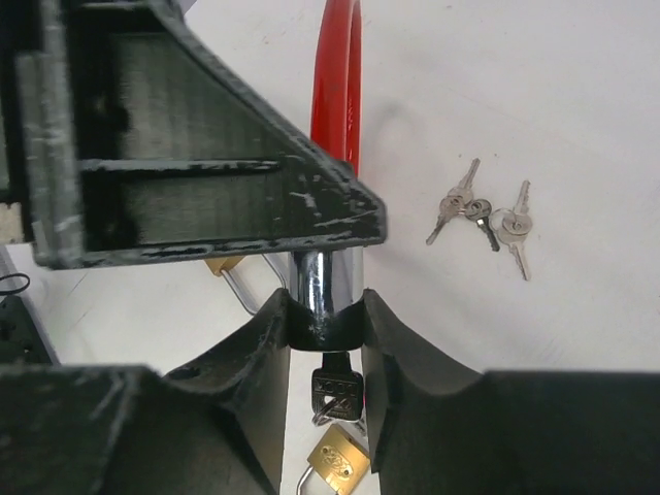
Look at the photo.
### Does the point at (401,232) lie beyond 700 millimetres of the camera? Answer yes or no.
No

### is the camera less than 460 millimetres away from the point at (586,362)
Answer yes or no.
Yes

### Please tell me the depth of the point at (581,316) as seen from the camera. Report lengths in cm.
25.7 centimetres

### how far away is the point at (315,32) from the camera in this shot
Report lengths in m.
0.439 metres

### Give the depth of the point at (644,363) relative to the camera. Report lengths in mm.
236 millimetres

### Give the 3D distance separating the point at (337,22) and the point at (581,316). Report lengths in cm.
22.9 centimetres

